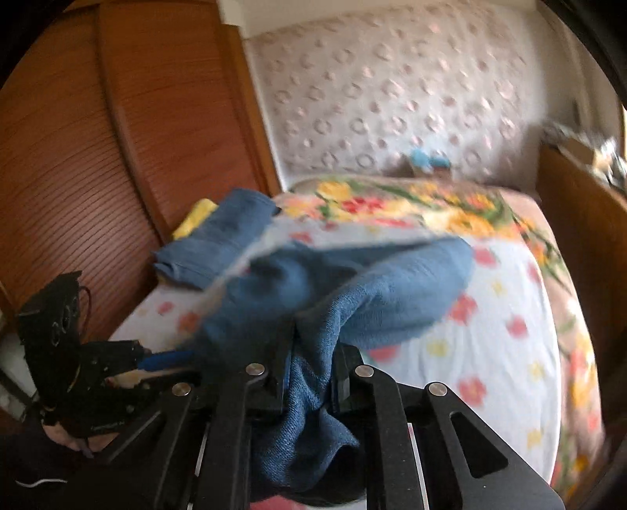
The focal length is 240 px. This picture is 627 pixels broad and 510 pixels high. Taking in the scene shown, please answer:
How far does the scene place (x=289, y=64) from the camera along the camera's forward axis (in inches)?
62.50

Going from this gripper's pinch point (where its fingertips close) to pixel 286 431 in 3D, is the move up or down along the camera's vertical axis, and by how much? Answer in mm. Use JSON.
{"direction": "down", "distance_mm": 17}

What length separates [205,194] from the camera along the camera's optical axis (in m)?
1.020

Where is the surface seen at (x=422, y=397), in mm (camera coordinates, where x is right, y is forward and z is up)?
(38, 64, -46)

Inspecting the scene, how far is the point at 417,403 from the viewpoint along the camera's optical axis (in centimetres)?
6.2

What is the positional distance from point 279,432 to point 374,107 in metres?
2.068

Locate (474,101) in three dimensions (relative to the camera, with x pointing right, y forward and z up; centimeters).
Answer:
(125.9, 118.0, 118.8)

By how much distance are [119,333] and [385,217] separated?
3.339 ft

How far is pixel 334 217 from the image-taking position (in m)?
1.089

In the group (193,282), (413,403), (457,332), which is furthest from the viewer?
(193,282)

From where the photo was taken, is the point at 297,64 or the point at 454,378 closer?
the point at 454,378

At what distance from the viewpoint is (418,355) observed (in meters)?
0.224

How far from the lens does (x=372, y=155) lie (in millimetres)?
1880

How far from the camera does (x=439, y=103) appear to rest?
1.348 meters

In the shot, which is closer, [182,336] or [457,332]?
[457,332]

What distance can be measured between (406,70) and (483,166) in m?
0.968

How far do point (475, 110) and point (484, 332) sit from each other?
6.241 feet

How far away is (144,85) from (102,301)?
0.859m

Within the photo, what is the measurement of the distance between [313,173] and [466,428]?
92.86 inches

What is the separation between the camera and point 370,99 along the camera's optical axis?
156.4 cm

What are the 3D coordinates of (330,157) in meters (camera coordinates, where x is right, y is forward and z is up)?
(0.210, 2.050, 0.931)

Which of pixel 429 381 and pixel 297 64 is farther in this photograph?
pixel 297 64

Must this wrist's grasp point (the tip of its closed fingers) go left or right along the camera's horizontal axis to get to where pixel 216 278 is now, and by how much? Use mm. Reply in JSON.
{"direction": "left", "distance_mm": 159}

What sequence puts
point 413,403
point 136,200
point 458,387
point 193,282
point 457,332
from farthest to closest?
point 136,200
point 193,282
point 457,332
point 458,387
point 413,403

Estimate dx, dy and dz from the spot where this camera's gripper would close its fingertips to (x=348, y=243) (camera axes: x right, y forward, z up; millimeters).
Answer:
(72, 292, 65)

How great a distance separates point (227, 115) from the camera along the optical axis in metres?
1.041

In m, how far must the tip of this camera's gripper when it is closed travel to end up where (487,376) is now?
0.210
